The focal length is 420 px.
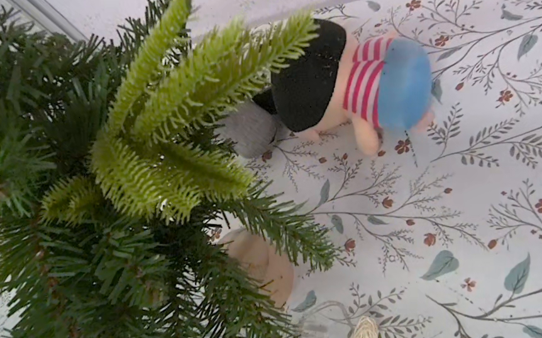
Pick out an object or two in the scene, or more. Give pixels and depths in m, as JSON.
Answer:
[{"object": "branches", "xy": [38, 166], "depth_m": 0.207}, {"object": "plush doll", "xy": [353, 81], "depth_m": 0.412}]

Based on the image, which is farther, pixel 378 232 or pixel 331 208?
pixel 331 208

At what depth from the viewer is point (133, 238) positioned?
0.222 meters

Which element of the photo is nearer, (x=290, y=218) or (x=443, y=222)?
(x=290, y=218)

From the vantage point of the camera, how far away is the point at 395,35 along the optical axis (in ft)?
1.654

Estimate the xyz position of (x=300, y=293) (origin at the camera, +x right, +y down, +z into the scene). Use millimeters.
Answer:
(32, 114, 413)

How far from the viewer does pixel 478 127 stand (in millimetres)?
388

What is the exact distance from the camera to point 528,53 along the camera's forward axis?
1.293 feet

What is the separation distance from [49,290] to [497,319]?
30.0cm

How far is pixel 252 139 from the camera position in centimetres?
51.6

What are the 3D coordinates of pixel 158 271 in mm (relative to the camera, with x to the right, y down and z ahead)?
(-52, 46, 212)

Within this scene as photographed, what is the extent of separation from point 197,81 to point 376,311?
263 millimetres

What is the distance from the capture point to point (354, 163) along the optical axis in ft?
1.480

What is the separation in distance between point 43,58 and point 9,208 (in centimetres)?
7.4

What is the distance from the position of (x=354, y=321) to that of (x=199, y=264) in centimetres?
16.9

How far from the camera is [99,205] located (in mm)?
234

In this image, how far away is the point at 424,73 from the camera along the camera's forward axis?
39.2 cm

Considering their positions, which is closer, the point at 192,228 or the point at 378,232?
the point at 192,228
